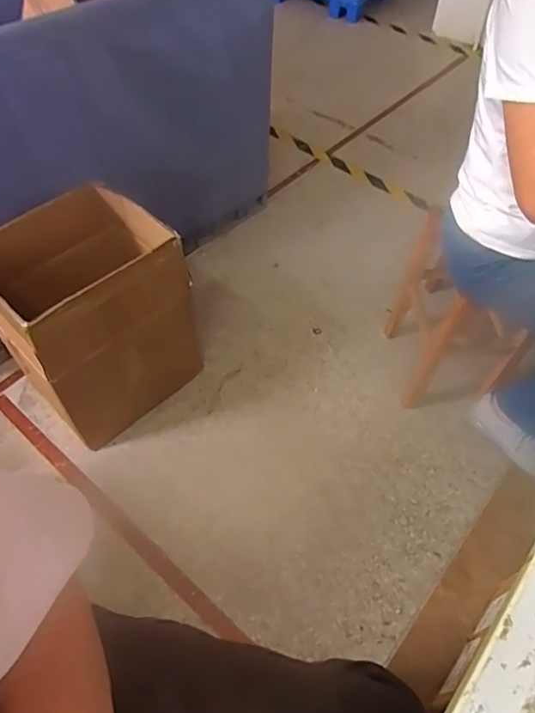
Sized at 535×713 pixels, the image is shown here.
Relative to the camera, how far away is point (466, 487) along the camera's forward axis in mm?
1252

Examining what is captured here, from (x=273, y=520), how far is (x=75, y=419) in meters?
0.54

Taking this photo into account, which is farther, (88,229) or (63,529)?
(88,229)

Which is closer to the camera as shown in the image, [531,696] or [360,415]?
[531,696]

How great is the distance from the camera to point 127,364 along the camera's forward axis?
1.17m

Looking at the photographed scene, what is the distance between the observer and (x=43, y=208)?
1.12 m

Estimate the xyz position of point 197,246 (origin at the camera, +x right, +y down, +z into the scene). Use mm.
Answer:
(-257, -403, 1849)

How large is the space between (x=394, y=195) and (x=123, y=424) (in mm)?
1435

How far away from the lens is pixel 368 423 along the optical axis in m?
1.38

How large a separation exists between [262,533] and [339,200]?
1.41 meters

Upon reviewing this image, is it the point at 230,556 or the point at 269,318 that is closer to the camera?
the point at 230,556

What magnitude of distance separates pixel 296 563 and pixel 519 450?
0.57 m

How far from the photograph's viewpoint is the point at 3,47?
1.04 meters

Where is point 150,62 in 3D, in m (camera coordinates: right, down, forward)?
(-0.302, -0.760, 1.312)

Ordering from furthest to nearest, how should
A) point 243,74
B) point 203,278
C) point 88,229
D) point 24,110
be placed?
point 203,278
point 243,74
point 88,229
point 24,110

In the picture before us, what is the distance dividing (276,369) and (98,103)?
855mm

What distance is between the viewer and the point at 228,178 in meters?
1.79

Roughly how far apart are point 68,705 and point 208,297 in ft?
4.69

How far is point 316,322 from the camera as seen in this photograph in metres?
1.59

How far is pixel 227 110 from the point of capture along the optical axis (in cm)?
159.6

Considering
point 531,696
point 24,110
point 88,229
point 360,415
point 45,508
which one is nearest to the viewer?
point 45,508

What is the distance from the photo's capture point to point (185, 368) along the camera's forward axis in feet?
4.40

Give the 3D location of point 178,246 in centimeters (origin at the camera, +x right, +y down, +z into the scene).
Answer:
(-19.4, -23.8, 109.0)
